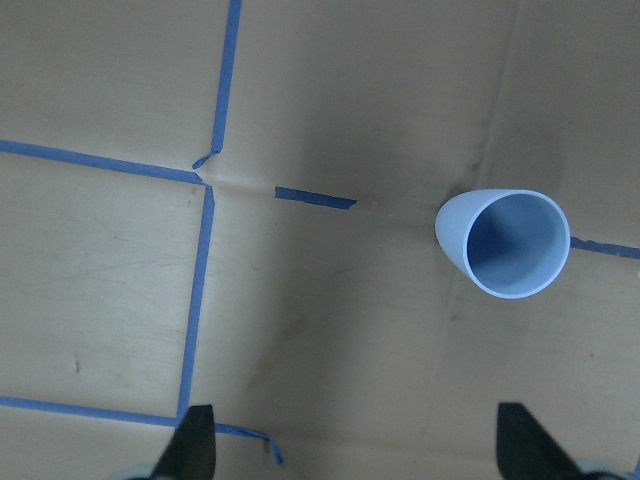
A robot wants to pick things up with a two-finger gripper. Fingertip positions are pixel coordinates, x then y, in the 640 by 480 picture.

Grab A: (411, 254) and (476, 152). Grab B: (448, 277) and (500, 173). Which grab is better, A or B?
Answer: B

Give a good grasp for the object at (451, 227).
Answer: [[475, 290], [528, 184]]

